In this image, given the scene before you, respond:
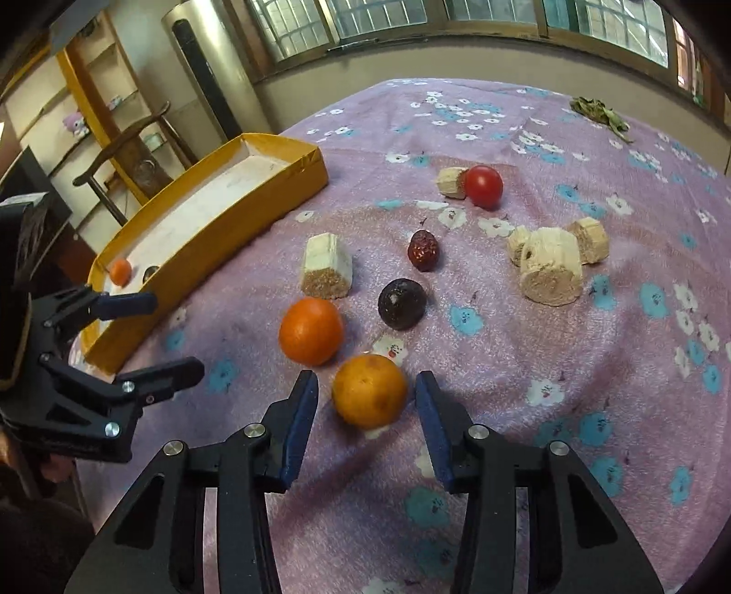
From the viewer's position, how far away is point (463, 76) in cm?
84.1

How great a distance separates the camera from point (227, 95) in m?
1.24

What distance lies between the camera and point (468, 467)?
0.214 feet

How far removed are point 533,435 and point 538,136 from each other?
1.034ft

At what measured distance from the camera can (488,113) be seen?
0.30 metres

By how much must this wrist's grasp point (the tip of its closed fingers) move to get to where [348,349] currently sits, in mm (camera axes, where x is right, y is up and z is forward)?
(-9, 13, 17)

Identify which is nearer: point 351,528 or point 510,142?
point 351,528

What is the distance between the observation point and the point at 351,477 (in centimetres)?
10.7

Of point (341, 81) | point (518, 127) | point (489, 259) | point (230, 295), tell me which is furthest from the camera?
point (341, 81)

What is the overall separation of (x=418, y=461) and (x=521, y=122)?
1.267 feet

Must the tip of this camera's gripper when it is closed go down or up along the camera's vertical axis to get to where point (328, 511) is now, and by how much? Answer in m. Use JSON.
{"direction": "down", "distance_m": 0.055}

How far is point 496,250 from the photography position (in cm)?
15.5

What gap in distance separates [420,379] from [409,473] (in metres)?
0.04

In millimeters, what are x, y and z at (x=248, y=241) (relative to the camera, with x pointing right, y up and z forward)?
(-104, 58, 235)

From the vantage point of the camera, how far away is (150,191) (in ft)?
2.36

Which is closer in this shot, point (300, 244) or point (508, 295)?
point (508, 295)

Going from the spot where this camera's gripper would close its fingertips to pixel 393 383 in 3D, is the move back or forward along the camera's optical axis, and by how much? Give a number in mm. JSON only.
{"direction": "back", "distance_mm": 19}

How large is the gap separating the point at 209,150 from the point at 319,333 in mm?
2138

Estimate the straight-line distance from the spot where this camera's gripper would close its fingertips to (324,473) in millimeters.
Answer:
48

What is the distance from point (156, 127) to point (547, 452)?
2.18 m

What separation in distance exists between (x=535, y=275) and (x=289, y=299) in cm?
14.5

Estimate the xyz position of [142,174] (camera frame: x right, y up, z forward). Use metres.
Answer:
(-0.772, 0.456, 0.673)

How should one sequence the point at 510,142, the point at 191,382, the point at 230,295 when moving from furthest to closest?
1. the point at 510,142
2. the point at 230,295
3. the point at 191,382

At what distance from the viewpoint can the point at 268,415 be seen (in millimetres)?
87

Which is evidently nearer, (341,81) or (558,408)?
(558,408)

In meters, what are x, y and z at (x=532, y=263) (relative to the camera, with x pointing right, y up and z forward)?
(0.080, 0.020, 0.114)

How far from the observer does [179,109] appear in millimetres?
1332
